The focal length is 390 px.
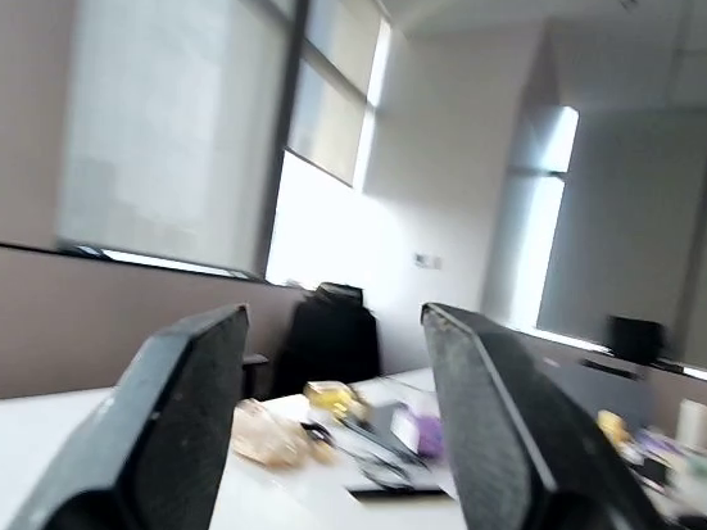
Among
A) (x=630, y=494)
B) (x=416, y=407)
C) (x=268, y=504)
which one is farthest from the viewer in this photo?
(x=416, y=407)

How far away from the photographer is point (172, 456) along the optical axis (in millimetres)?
60

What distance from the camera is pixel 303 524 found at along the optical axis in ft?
1.80

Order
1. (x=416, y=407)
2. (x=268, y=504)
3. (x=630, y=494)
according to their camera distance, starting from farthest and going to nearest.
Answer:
1. (x=416, y=407)
2. (x=268, y=504)
3. (x=630, y=494)

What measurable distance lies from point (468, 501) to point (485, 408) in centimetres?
2.0

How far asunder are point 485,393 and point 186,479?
0.173 ft

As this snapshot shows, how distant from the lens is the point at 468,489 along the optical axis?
70 millimetres

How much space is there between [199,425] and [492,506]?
0.171 ft

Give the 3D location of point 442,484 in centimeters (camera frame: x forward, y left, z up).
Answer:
(75.3, -17.6, -43.8)

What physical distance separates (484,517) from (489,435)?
0.01 m

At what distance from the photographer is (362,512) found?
61.1 cm

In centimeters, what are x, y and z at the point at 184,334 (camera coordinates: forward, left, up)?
(7.2, 3.2, -1.3)

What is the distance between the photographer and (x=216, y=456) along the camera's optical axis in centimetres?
7.6

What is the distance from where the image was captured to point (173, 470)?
0.06m

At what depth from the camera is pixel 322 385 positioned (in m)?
1.03

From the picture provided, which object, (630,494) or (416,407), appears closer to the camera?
(630,494)

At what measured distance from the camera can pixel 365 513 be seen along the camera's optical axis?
60.9cm

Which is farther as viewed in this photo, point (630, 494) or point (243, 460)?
point (243, 460)

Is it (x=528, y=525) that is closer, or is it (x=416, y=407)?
(x=528, y=525)

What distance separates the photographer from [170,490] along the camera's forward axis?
0.06 meters

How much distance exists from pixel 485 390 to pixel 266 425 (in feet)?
2.52

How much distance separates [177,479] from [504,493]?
0.05 metres

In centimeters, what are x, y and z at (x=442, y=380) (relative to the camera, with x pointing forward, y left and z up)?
(8.7, -2.0, -2.6)
